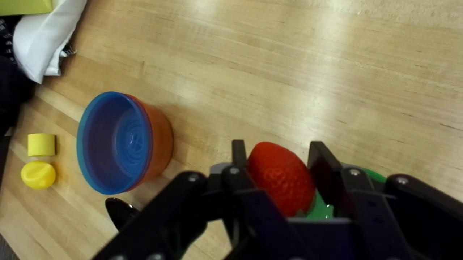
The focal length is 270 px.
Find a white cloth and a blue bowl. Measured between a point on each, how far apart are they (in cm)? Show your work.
White cloth: at (43, 40), depth ≈ 42.2 cm
Blue bowl: at (83, 144), depth ≈ 33.5 cm
Offset in the image plane ≈ 19.6 cm
Depth offset = 42.2 − 33.5 = 8.7 cm
Distance = √(offset in the image plane² + depth offset²) = √(19.6² + 8.7²) = 21.4 cm
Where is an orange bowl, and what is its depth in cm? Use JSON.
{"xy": [162, 139], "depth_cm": 30.9}
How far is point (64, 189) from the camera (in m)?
0.45
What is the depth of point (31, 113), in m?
0.51
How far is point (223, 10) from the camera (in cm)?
31.2
